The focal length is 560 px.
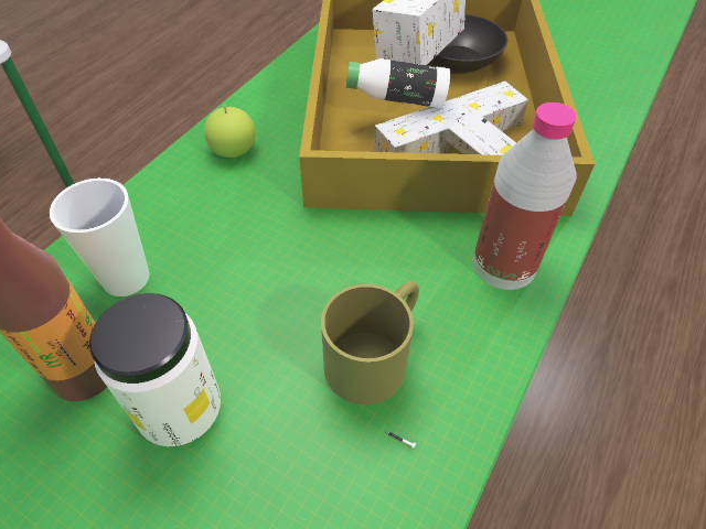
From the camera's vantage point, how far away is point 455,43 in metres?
0.847

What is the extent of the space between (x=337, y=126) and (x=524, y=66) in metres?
0.295

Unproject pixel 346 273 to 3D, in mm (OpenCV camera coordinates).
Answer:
(-6, 10, 583)

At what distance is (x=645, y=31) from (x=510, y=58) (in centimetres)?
23.5

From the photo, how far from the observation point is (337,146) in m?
0.707

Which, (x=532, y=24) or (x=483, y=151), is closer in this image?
(x=483, y=151)

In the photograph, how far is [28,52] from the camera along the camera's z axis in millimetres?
2163

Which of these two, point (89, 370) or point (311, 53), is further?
point (311, 53)

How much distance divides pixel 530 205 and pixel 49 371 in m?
0.419

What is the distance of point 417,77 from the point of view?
2.150 ft

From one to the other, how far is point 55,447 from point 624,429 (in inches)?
45.16

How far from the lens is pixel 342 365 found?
1.473 feet

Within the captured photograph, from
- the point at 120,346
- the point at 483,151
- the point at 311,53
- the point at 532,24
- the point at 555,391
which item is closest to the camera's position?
the point at 120,346

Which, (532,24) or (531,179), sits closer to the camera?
(531,179)

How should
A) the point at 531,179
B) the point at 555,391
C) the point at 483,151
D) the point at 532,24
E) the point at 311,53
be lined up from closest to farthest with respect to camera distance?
the point at 531,179, the point at 483,151, the point at 532,24, the point at 311,53, the point at 555,391

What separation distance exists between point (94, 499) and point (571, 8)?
0.958 m

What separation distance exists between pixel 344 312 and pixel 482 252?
0.515ft

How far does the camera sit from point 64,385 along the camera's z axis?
1.530 ft

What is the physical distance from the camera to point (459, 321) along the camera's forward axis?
54.8 centimetres

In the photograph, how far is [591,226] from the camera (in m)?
0.628

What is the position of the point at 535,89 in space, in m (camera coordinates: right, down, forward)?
(0.241, -0.231, 0.756)

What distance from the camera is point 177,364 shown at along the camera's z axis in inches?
15.30

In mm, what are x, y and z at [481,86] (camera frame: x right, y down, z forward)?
(177, -246, 788)
